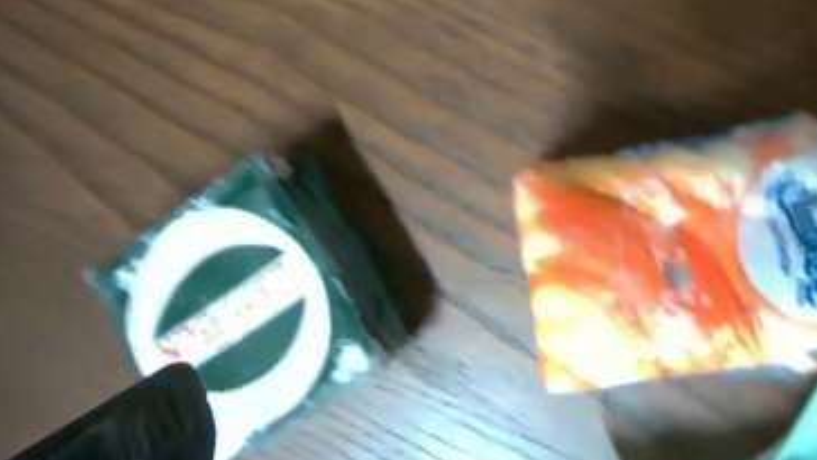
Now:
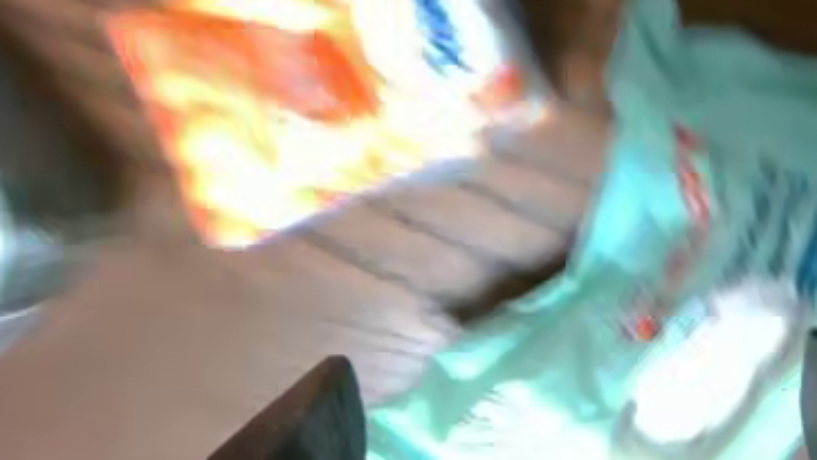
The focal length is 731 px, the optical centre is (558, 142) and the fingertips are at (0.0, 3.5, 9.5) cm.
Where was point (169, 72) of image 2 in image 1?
[558, 241]
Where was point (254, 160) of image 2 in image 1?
[616, 329]
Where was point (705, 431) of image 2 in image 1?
out of view
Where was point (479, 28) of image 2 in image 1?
out of view
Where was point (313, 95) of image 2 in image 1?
[687, 289]
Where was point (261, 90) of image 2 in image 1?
[643, 276]
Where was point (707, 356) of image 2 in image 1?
out of view
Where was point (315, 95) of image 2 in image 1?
[689, 290]
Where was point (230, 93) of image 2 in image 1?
[612, 271]
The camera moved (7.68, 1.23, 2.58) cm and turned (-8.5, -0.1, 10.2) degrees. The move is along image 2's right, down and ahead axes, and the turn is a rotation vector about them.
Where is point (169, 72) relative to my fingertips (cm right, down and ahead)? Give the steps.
In image 1: (558, 241)
Lens distortion: small
Without the rotation = (558, 241) rotated by (8.5, 0.1, -10.2) degrees = (567, 131)
Disparity in x = 567 - 169 = 398 px
Pixels from centre = 567 - 558 = 9 px
Depth = (focal length * move right - pixels from centre * move ahead) / disparity = (731 * 7.68 - 9 * 2.58) / 398 = (5614.08 - 23.22) / 398 = 5590.86 / 398 = 14.0 cm
Right of the camera = (x - centre x) * depth / focal length = (169 - 558) * 14.0 / 731 = -7.5 cm
Down from the camera = (y - centre y) * depth / focal length = (72 - 142) * 14.0 / 731 = -1.3 cm
From the fingertips = (right, down, depth) - fingertips = (-7.5, -1.3, 14.0) - (0.0, 3.5, 9.5) = (-7.5, -4.8, 4.5) cm
If I closed now, would that point be between the fingertips? no
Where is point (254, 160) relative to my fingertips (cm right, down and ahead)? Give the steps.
In image 1: (616, 329)
Lens distortion: small
Without the rotation = (616, 329) rotated by (8.5, 0.1, -10.2) degrees = (638, 205)
Disparity in x = 638 - 254 = 384 px
Pixels from centre = 638 - 558 = 80 px
Depth = (focal length * move right - pixels from centre * move ahead) / disparity = (731 * 7.68 - 80 * 2.58) / 384 = (5614.08 - 206.4) / 384 = 5407.68 / 384 = 14.1 cm
Right of the camera = (x - centre x) * depth / focal length = (254 - 558) * 14.1 / 731 = -5.9 cm
Down from the camera = (y - centre y) * depth / focal length = (160 - 142) * 14.1 / 731 = 0.3 cm
From the fingertips = (right, down, depth) - fingertips = (-5.9, 0.3, 14.1) - (0.0, 3.5, 9.5) = (-5.9, -3.2, 4.6) cm
If I closed now, would that point be between the fingertips? no
